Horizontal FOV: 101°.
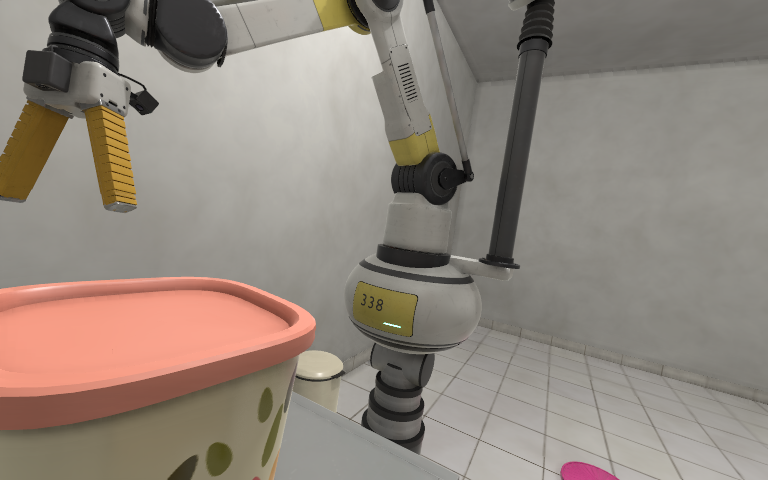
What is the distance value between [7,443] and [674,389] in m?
3.764

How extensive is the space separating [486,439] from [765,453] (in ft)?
5.735

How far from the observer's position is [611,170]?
10.257 feet

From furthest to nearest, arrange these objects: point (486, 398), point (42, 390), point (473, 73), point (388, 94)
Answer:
1. point (473, 73)
2. point (486, 398)
3. point (388, 94)
4. point (42, 390)

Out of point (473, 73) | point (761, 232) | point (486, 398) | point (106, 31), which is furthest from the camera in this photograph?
point (473, 73)

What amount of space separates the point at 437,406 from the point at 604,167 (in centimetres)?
281.2

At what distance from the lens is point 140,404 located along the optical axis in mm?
131

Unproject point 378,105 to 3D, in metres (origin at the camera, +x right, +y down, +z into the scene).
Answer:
(-0.034, -0.840, 2.000)

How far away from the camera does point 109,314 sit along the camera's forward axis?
209 millimetres

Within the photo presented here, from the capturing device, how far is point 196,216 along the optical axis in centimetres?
110.8

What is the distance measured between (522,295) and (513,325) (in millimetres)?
349

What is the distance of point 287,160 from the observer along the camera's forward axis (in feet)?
4.677

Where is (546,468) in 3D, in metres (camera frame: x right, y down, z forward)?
(0.762, 1.072, 1.503)

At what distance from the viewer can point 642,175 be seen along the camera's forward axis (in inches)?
118.57

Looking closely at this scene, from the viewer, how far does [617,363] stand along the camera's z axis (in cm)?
307.4

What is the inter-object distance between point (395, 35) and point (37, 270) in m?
1.005

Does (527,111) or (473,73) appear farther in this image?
(473,73)

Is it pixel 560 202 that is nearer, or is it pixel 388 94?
pixel 388 94

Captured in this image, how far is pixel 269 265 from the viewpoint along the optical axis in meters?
1.426

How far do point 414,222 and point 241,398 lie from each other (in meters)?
0.552

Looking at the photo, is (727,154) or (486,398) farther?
(727,154)

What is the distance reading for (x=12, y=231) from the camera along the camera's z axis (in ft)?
2.429

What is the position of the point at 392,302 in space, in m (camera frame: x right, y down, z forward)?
(0.017, 0.126, 0.646)
